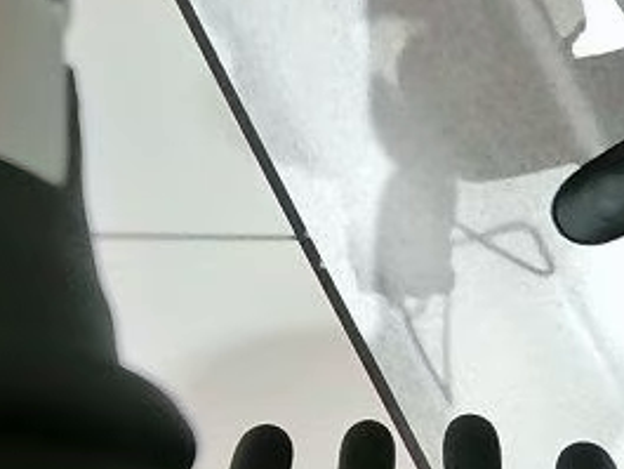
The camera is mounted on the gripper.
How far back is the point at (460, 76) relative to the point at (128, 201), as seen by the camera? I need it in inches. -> 7.6 inches.
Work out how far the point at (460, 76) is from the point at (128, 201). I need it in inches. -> 11.8 inches.
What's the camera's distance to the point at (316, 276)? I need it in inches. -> 21.3 inches.
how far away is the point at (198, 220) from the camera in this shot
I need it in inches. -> 16.8 inches.
